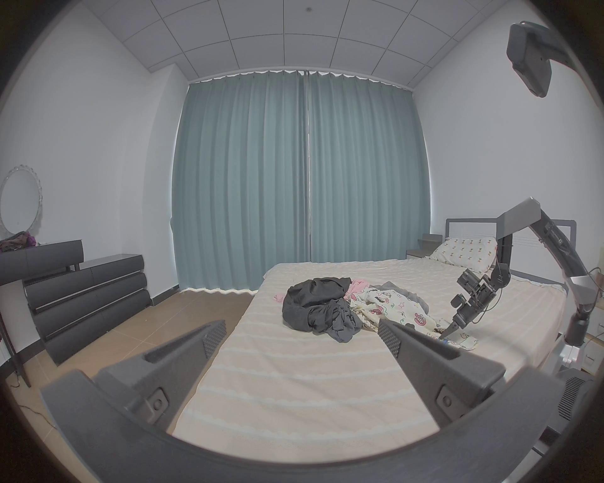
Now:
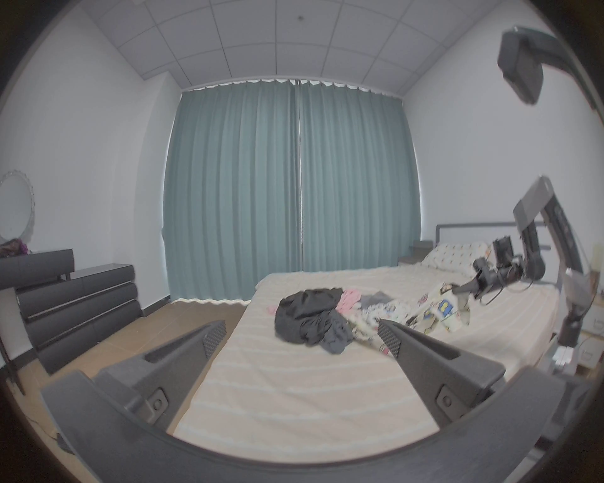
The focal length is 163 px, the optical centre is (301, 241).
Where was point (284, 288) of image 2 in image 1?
[292, 278]
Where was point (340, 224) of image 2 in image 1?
[349, 215]
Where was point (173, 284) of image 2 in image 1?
[182, 273]
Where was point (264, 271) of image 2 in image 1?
[272, 261]
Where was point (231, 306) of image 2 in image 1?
[239, 295]
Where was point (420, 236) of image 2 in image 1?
[429, 229]
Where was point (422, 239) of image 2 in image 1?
[431, 232]
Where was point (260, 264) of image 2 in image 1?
[268, 254]
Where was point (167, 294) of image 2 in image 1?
[176, 283]
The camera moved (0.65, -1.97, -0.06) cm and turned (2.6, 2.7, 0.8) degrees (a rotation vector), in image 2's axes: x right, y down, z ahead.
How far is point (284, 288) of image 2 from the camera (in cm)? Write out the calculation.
In image 1: (292, 278)
Lens distortion: small
With the camera's turn undone = (292, 278) rotated by (-2.6, -2.7, -0.8) degrees = (285, 286)
Parallax in y = 286 - 288 = -2 px, too small to triangulate
Estimated depth ≈ 108.9 cm
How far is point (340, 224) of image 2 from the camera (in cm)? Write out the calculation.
In image 1: (349, 215)
Lens distortion: small
With the camera's turn undone = (349, 215) rotated by (-2.6, -2.7, -0.8) degrees = (340, 222)
Parallax in y = 222 - 224 = -2 px, too small to triangulate
Estimated depth ≈ 184.5 cm
